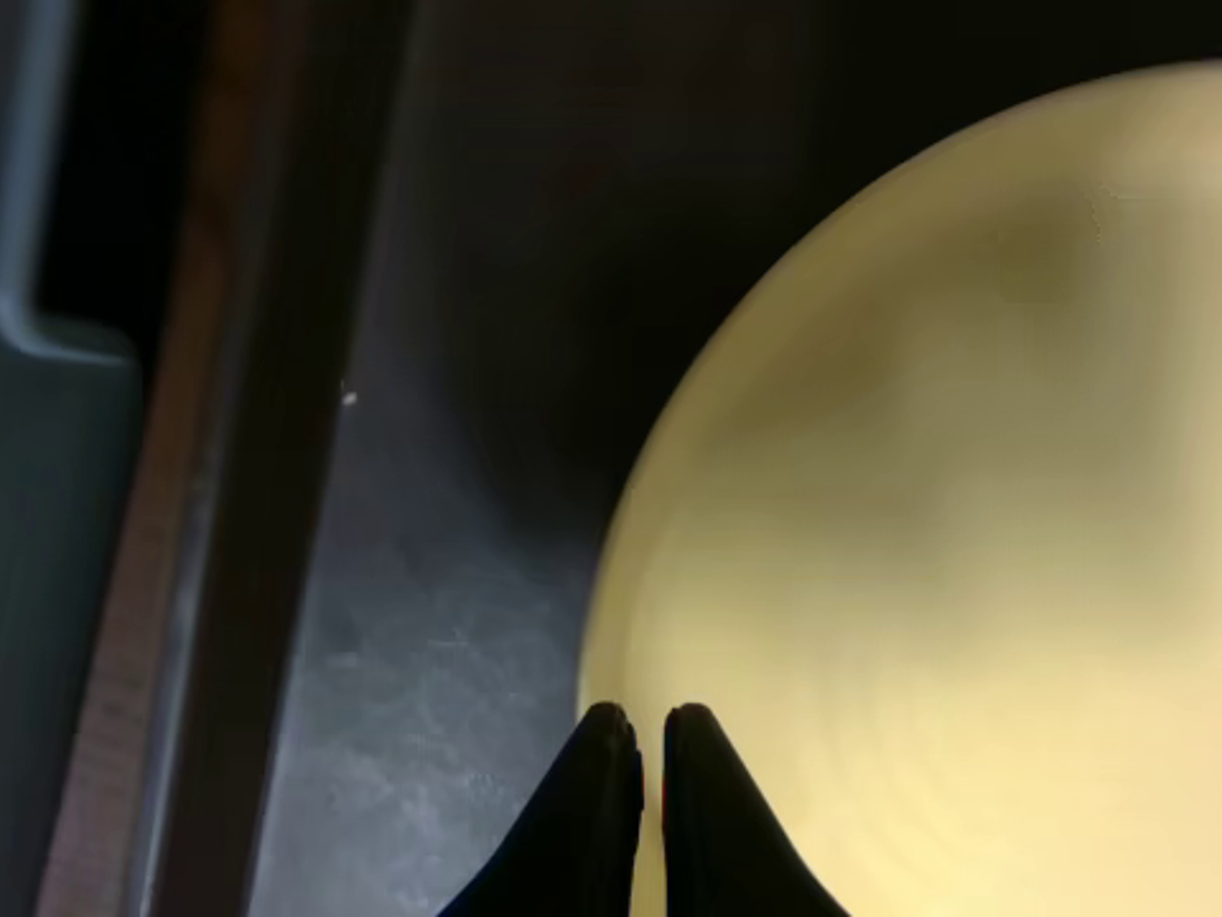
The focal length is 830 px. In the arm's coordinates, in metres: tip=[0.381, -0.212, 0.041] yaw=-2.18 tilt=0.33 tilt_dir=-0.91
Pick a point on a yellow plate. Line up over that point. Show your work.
Yellow plate: at (1024, 564)
Where the gripper would land: (608, 629)
Offset right in the image ≈ 0.068 m
Offset up in the image ≈ 0.011 m
Image right, in the arm's axes = (cos(yaw), sin(yaw)) = (cos(-2.18), sin(-2.18)) = (-0.572, -0.820)
Image up, in the arm's axes = (-sin(yaw), cos(yaw)) = (0.820, -0.572)
Move = offset right * image right + offset up * image up = 0.068 * (-0.572, -0.820) + 0.011 * (0.820, -0.572) = (-0.030, -0.062) m
Target = tip + move = (0.381, -0.212) + (-0.030, -0.062) = (0.351, -0.274) m
Length of the move = sqrt((-0.030)^2 + (-0.062)^2) = 0.069 m
Lined up before the move (within 0.02 m)? 0.069 >= 0.02, so no
